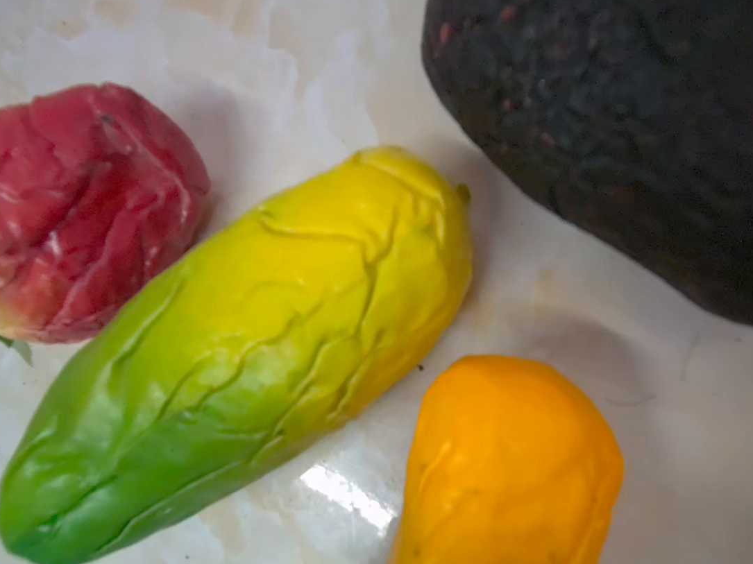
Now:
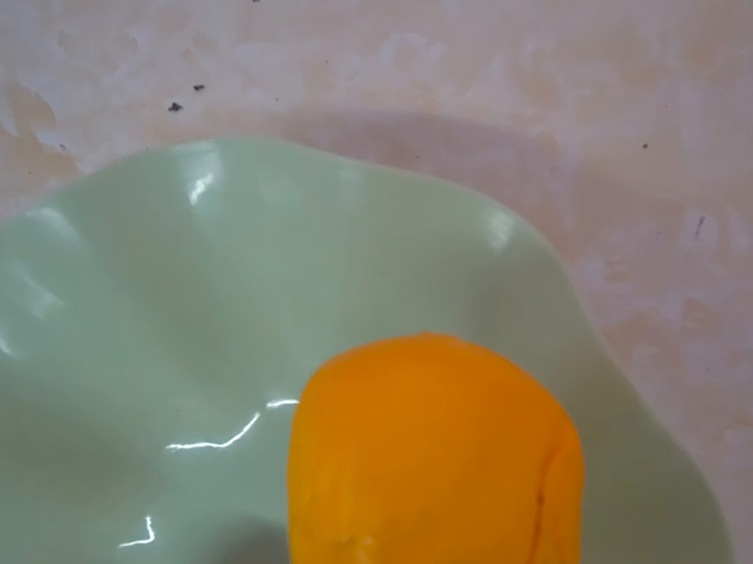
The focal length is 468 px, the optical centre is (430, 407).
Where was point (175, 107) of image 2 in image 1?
out of view
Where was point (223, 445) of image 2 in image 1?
out of view
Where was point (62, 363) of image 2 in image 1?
out of view
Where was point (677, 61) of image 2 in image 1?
out of view
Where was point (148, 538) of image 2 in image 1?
out of view
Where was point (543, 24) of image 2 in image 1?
out of view
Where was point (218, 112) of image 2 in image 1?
out of view
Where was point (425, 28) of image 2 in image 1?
out of view
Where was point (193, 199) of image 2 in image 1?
out of view
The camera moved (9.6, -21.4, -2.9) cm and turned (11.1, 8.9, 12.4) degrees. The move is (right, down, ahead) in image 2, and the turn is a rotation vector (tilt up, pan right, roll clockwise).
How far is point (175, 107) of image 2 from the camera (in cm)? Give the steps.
Match in image 1: out of view, so can't triangulate
Depth by eye ≈ 18.3 cm
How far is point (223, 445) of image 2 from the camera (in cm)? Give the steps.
Match in image 1: out of view, so can't triangulate
Depth by eye ≈ 16.1 cm
